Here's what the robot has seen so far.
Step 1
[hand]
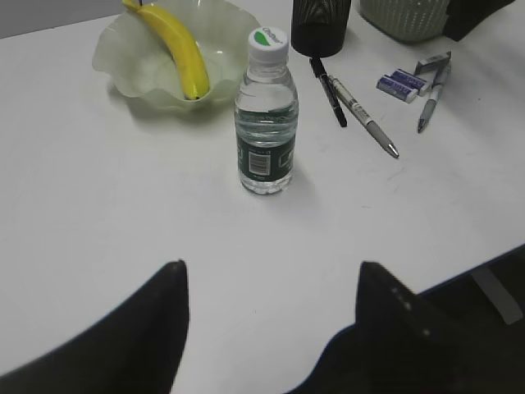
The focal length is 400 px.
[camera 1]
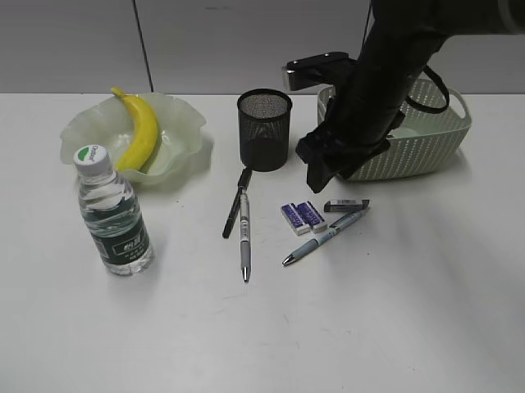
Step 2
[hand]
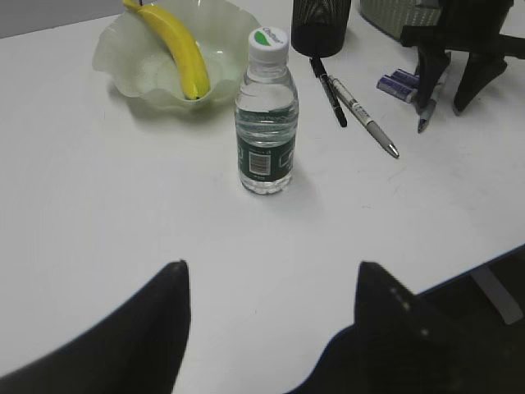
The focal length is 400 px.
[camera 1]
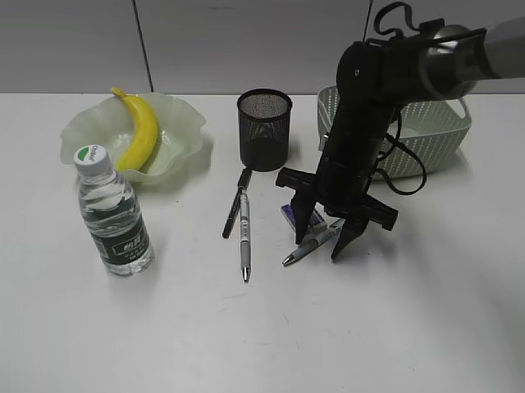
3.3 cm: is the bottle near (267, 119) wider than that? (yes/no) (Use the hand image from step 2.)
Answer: Yes
